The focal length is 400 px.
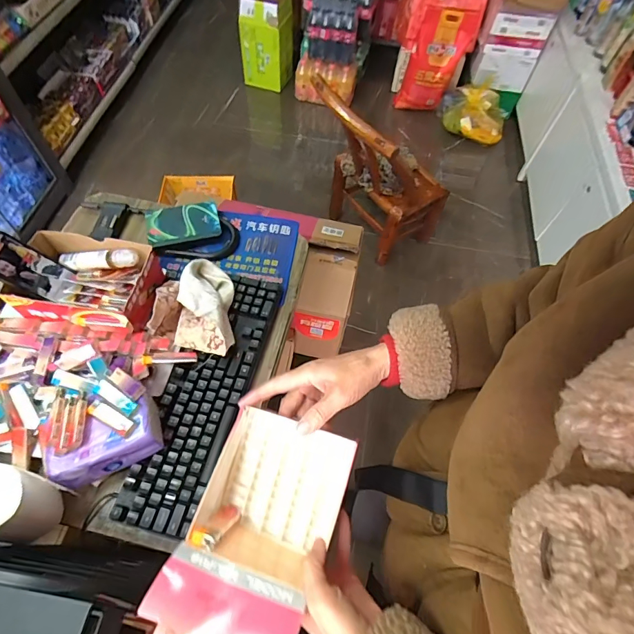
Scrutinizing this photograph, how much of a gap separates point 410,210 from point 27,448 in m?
1.259

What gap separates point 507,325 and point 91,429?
21.08 inches

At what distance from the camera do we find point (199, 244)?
773mm

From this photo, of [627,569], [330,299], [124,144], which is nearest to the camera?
[627,569]

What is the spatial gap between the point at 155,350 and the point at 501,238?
1.510m

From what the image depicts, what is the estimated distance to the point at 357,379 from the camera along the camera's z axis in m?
0.415

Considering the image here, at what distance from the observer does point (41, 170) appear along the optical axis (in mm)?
1537

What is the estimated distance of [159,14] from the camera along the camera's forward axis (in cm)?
208.1

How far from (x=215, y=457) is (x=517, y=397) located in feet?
1.505

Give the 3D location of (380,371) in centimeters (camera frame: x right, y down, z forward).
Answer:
(6.8, 5.9, 42.9)

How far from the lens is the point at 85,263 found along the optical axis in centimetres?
67.0

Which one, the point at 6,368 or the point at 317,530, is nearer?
the point at 317,530

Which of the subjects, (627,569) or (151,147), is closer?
(627,569)

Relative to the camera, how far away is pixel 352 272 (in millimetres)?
990

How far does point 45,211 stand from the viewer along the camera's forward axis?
5.273 feet

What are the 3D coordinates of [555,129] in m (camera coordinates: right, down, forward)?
(0.928, -0.728, 1.544)

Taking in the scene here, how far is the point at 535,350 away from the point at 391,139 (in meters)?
2.157

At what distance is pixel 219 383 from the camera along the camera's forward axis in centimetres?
62.6

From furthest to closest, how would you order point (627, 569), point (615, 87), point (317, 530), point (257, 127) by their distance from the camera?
point (257, 127), point (615, 87), point (317, 530), point (627, 569)

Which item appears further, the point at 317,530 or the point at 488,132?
the point at 488,132

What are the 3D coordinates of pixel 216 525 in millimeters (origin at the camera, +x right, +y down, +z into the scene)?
(-98, 204, 388)

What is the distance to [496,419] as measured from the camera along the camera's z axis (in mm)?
247

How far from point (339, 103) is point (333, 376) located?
1.020 m
